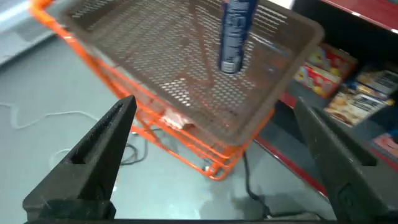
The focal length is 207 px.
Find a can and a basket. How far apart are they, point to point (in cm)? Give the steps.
Can: pixel (235, 34), depth ≈ 41.9 cm
Basket: pixel (155, 50), depth ≈ 58.4 cm
Difference in the image plane ≈ 19.7 cm
Depth difference = 58.4 - 41.9 = 16.5 cm
Distance = √(difference in the image plane² + depth difference²) = √(19.7² + 16.5²) = 25.7 cm
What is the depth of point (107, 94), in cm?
135.3
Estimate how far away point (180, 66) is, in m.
0.564
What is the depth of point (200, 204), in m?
1.077
